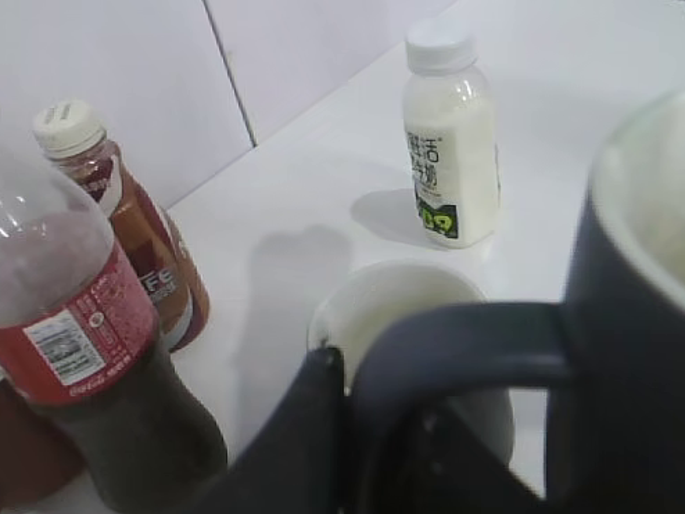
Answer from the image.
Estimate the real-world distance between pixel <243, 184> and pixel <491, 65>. 0.266 metres
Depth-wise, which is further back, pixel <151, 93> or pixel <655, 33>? Pixel <655, 33>
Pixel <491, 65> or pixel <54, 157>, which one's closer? Pixel <54, 157>
